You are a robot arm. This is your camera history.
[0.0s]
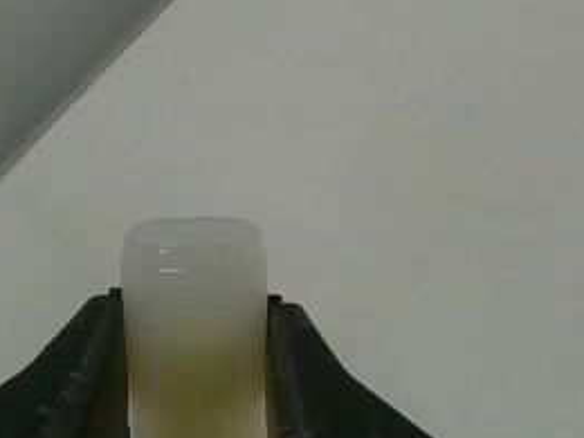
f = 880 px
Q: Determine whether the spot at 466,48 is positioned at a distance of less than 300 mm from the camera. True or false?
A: False
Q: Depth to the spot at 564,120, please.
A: 337 mm
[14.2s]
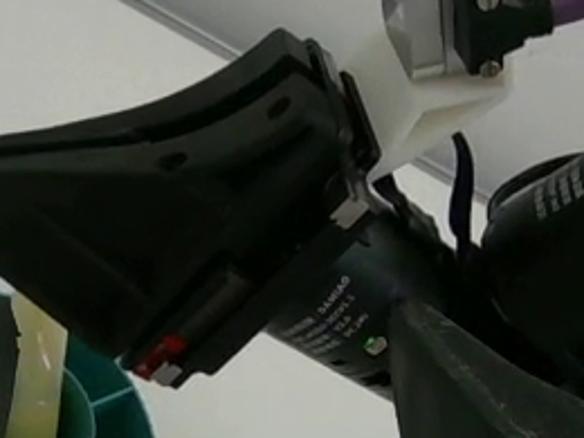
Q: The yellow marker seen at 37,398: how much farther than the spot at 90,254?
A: 104 mm
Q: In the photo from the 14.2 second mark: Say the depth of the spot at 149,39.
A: 751 mm
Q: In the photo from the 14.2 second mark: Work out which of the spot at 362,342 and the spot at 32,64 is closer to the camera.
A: The spot at 362,342
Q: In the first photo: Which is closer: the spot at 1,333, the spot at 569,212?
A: The spot at 569,212
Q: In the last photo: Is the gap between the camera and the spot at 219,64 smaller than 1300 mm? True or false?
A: True
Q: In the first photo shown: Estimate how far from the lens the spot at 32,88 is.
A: 510 mm
